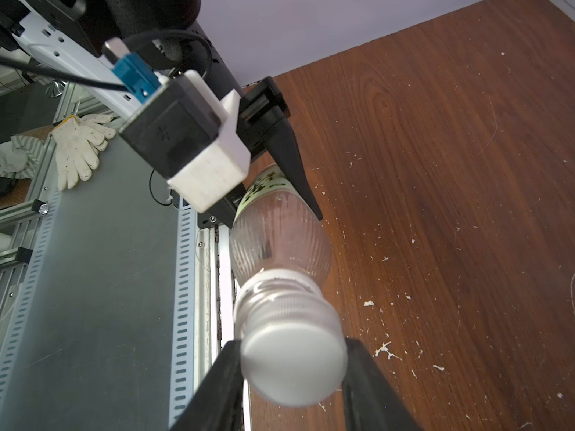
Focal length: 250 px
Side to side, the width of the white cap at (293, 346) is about 3.5 cm.
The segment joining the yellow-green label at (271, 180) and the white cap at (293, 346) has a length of 11.2 cm.
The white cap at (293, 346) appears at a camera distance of 8.2 cm.
